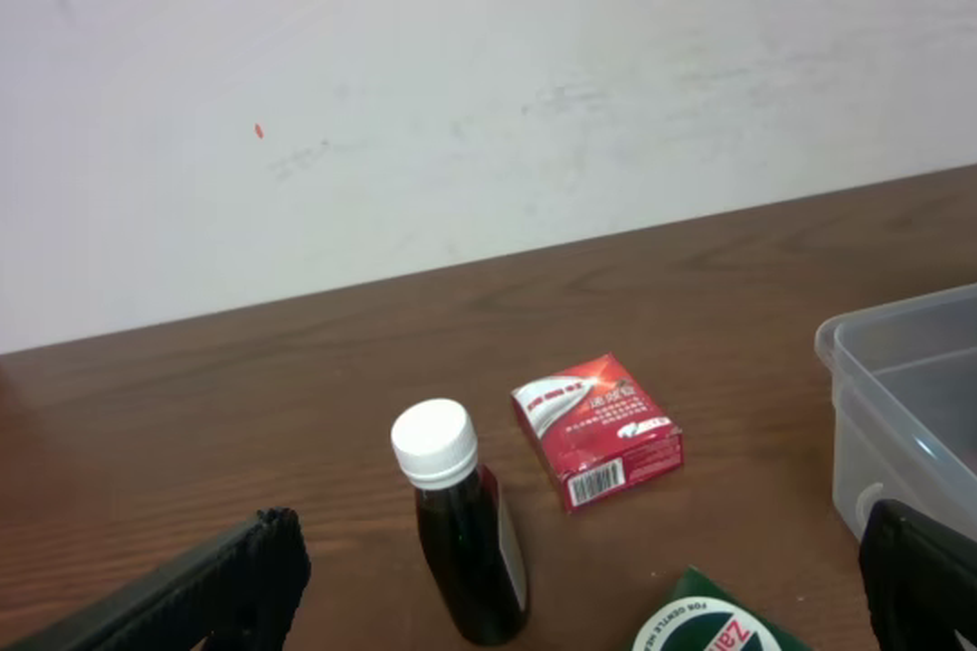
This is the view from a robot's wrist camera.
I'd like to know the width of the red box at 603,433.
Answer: Roughly 6.8 cm.
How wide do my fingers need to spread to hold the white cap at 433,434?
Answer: Roughly 2.8 cm.
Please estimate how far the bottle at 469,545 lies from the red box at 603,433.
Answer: Roughly 10.7 cm.
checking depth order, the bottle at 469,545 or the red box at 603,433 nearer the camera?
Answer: The bottle.
